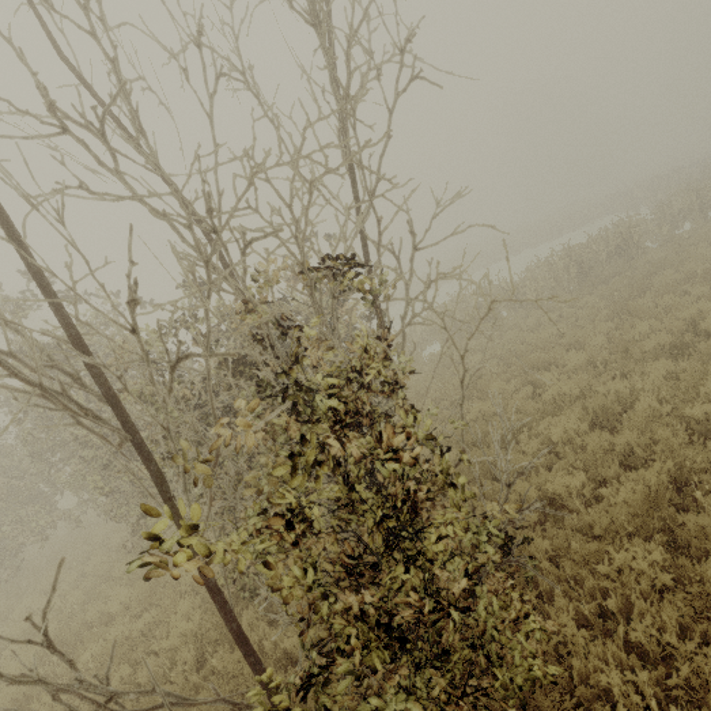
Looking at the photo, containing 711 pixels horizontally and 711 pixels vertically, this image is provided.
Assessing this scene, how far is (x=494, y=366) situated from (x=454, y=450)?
4.72 m

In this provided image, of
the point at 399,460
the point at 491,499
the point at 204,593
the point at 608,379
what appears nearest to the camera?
the point at 399,460

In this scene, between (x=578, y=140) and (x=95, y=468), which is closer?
(x=95, y=468)

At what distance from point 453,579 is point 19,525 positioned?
13741 millimetres

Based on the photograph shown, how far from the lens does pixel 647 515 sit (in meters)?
4.95

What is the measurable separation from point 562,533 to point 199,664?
555 centimetres

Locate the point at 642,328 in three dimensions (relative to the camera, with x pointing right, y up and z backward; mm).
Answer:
(6350, 604, -9628)

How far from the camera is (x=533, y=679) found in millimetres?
2668

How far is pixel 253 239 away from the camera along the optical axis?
3096 mm

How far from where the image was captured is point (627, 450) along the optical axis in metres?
6.42

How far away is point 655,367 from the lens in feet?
27.5

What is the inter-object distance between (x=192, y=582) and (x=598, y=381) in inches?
364

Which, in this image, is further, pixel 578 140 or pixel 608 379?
pixel 578 140

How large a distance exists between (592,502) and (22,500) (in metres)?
15.1

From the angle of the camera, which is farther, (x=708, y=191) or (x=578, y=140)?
(x=578, y=140)

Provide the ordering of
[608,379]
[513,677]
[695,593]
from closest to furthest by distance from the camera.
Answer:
[513,677], [695,593], [608,379]

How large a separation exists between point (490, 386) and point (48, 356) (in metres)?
8.99

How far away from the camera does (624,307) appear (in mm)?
11101

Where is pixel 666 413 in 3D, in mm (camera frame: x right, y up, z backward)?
(4780, -896, -6689)

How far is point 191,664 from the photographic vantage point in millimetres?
6310
